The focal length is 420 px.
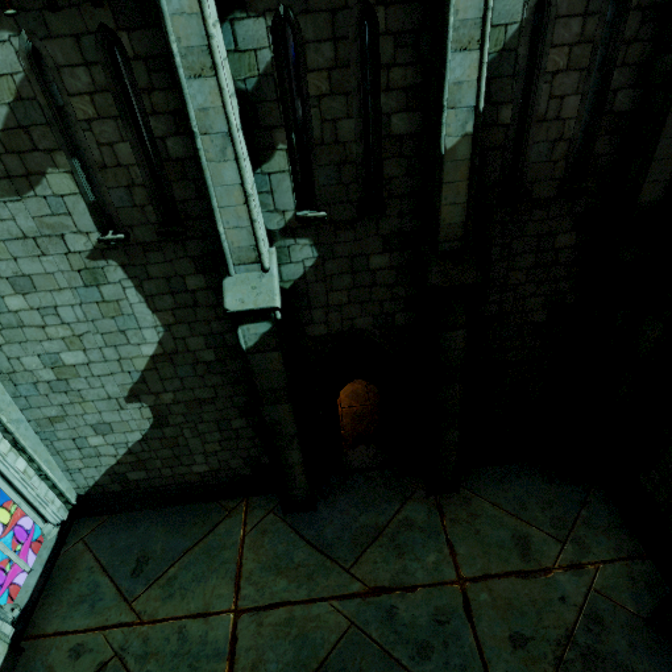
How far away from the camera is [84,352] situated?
778 centimetres

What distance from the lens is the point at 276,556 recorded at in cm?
861

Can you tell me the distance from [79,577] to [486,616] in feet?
26.3

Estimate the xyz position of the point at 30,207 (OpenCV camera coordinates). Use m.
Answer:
(-4.47, -1.88, 6.33)

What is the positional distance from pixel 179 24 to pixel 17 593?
10.3 meters

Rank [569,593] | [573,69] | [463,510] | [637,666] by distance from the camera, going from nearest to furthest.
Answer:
[573,69] < [637,666] < [569,593] < [463,510]

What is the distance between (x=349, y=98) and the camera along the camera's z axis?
574 cm

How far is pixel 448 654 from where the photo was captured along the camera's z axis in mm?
6995

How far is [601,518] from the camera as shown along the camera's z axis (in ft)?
28.0

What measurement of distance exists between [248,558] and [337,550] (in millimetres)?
1848

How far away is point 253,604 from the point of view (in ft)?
26.1

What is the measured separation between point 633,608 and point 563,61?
8.91 meters

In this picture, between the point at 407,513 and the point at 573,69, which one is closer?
the point at 573,69

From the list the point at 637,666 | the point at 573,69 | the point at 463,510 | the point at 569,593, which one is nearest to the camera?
the point at 573,69

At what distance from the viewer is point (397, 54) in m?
5.48

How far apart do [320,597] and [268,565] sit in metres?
1.26

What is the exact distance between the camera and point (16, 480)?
8.52m

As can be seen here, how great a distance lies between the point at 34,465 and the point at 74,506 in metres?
1.48

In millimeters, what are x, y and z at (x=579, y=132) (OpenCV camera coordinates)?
(3629, -3029, 6234)

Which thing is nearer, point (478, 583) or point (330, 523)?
point (478, 583)

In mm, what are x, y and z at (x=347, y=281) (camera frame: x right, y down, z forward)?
(202, -944, 7339)

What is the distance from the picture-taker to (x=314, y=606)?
25.6ft
